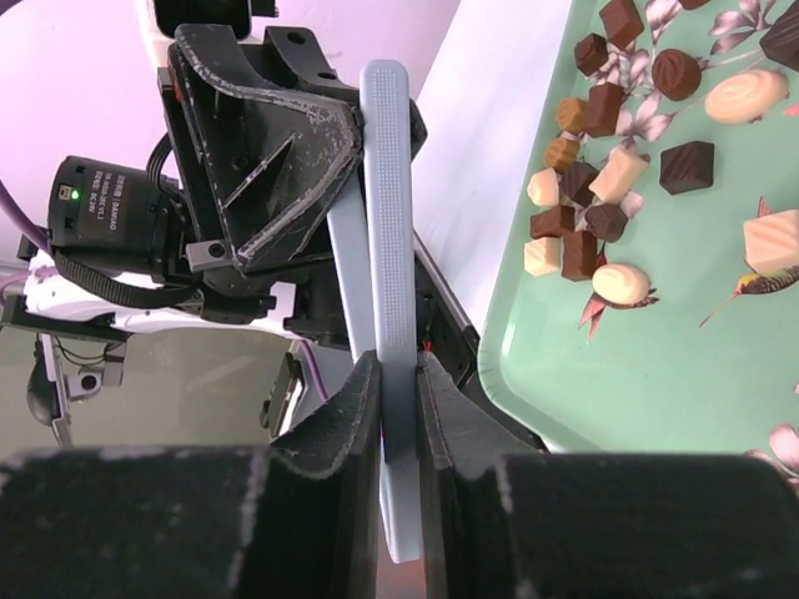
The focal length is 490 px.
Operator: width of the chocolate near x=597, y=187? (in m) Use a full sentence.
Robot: The chocolate near x=597, y=187 is approximately 0.023 m in width.
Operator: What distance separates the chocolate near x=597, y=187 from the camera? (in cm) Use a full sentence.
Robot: The chocolate near x=597, y=187 appears at a camera distance of 34.1 cm.
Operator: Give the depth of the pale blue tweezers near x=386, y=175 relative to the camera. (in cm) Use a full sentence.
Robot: Relative to the camera, the pale blue tweezers near x=386, y=175 sits at a depth of 12.5 cm.
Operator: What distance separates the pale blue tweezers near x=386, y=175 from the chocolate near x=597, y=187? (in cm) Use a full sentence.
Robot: The distance separating the pale blue tweezers near x=386, y=175 and the chocolate near x=597, y=187 is roughly 26.2 cm.
